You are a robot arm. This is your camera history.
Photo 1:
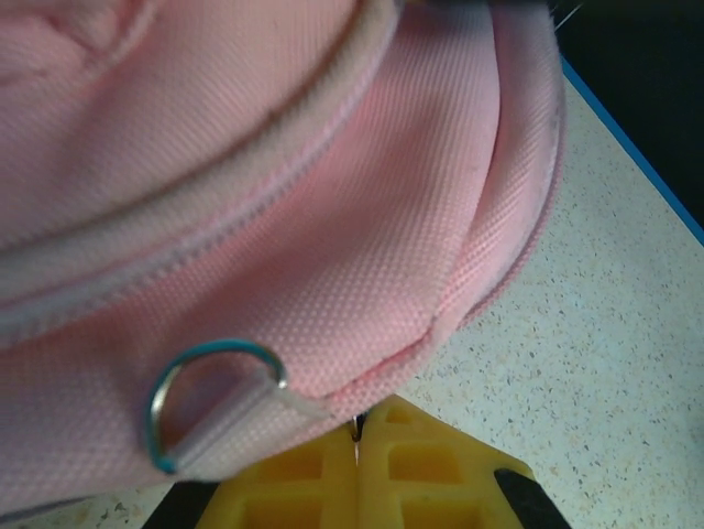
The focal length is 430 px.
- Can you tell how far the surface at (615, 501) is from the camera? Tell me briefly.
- About 23.1 centimetres from the camera.
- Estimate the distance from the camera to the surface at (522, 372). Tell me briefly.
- Close to 23.7 centimetres.
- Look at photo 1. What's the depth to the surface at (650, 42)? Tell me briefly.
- Roughly 46.2 centimetres.
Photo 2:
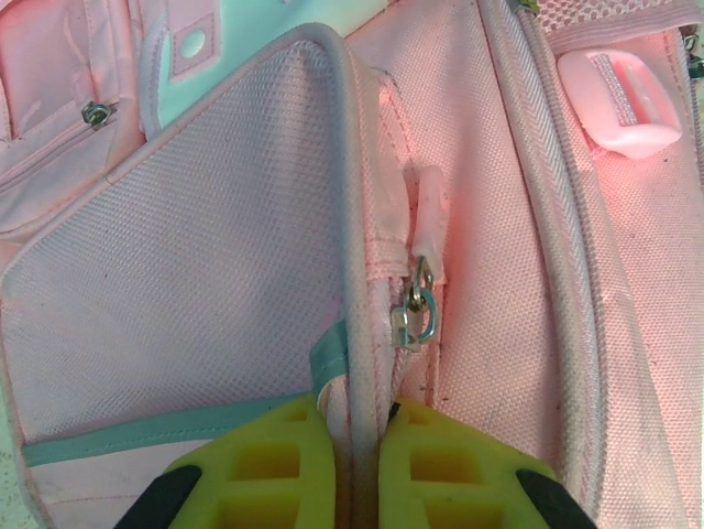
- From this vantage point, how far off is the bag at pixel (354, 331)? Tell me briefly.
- 8.0 centimetres.
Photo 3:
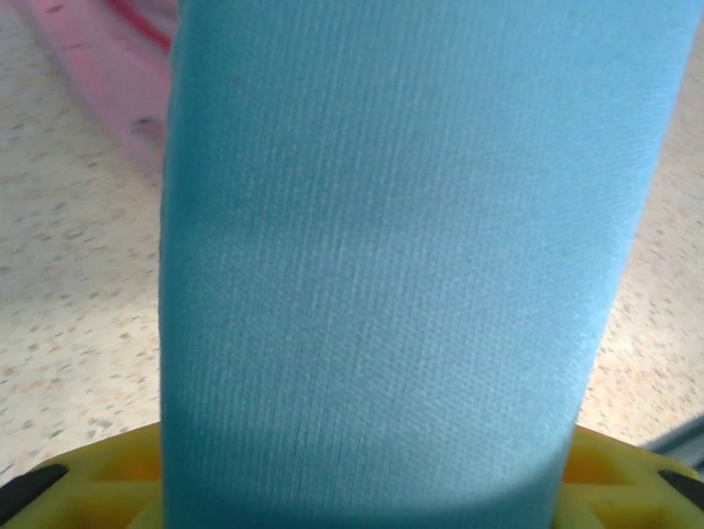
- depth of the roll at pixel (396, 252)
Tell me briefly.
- Looks like 5.2 centimetres.
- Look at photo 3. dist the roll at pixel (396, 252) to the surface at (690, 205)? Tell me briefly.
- Roughly 43.6 centimetres in a straight line.
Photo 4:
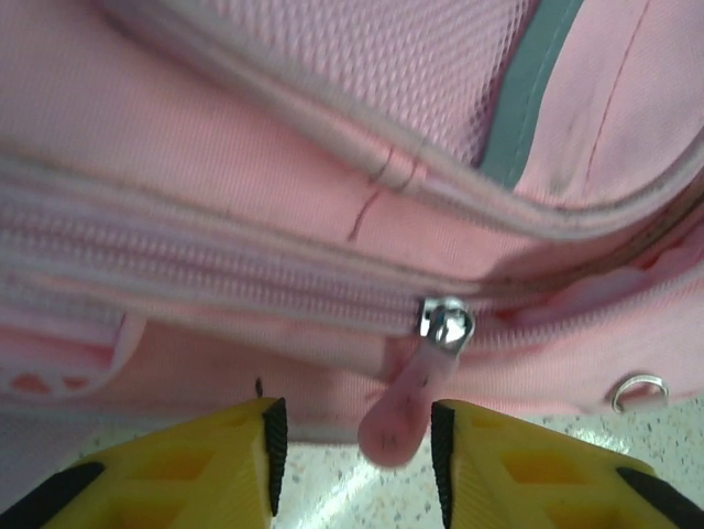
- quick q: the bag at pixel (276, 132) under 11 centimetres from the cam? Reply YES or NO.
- YES
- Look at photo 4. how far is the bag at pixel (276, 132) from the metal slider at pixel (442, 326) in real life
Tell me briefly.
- Approximately 5.3 centimetres.
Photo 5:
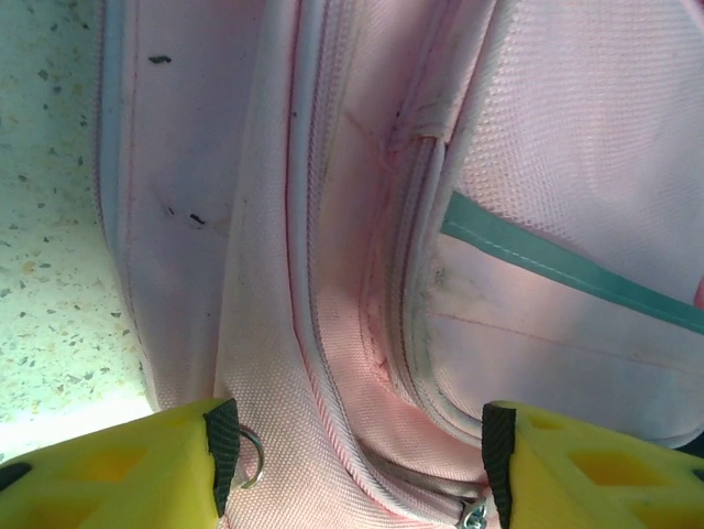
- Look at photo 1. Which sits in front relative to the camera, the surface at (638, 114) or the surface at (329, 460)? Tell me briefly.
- The surface at (329, 460).
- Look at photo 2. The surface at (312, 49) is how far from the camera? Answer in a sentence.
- It's about 9.8 centimetres away.
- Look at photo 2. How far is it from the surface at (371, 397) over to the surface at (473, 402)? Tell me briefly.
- Looks like 3.7 centimetres.
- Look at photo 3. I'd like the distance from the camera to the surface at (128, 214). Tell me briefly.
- About 23.0 centimetres from the camera.
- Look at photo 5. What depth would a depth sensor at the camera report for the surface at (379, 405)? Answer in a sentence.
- The depth is 11.5 centimetres.
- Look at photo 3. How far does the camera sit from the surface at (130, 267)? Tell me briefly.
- Close to 22.8 centimetres.
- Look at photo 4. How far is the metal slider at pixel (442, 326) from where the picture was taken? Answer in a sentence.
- The metal slider at pixel (442, 326) sits about 9.3 centimetres away.
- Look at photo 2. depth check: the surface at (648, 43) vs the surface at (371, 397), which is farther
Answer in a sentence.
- The surface at (648, 43) lies farther out.
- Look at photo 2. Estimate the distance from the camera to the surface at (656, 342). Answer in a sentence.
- That's 11.7 centimetres.
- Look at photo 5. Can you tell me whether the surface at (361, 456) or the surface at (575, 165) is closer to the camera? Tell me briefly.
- The surface at (361, 456).
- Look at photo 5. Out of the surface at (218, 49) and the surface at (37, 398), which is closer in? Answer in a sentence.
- The surface at (218, 49) is nearer the lens.
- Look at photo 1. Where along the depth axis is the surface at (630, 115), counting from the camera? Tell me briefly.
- Looks like 50.1 centimetres.
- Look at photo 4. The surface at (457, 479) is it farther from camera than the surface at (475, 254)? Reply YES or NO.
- NO
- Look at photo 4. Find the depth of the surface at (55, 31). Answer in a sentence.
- The depth is 6.4 centimetres.
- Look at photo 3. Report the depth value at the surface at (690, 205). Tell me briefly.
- 37.1 centimetres, roughly.
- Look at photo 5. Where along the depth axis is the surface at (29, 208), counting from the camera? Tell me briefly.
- Roughly 12.4 centimetres from the viewpoint.
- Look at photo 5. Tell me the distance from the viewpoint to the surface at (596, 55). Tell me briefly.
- Roughly 13.0 centimetres.
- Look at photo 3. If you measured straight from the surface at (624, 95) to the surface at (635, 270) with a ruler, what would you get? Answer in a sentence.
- I get 35.0 centimetres.
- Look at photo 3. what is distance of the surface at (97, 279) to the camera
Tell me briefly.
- Depth: 22.2 centimetres.
